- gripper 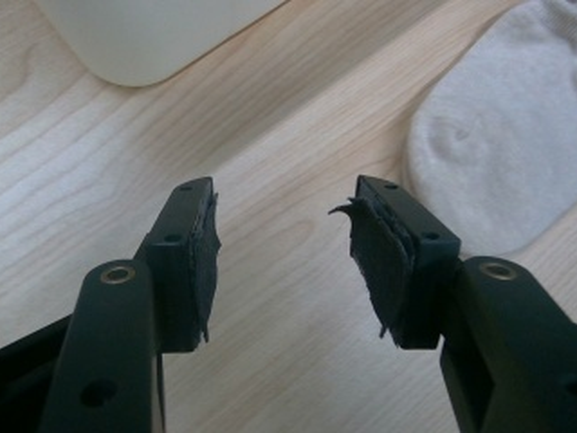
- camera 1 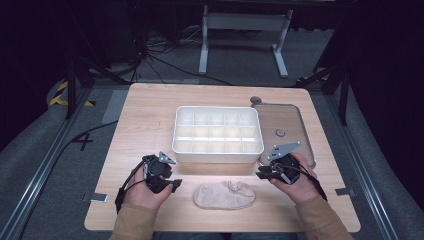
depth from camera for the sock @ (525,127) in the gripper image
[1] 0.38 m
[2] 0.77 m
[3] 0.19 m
3
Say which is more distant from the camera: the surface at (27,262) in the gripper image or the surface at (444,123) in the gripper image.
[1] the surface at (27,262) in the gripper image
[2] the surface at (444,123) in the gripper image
2
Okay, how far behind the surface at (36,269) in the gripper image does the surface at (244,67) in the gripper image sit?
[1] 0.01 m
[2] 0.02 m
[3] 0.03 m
3
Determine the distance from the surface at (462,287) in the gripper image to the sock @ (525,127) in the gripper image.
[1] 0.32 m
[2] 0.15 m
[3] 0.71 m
2
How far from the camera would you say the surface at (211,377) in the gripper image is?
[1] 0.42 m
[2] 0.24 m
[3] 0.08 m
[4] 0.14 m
4
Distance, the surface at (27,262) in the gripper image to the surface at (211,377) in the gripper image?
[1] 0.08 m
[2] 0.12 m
1
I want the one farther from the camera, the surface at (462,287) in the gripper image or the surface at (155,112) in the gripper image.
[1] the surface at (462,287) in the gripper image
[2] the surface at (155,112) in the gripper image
2
